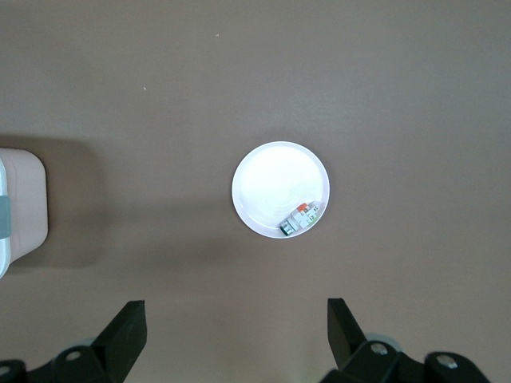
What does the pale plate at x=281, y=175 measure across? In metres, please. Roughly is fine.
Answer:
0.18 metres
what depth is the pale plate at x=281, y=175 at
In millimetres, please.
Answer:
596 millimetres
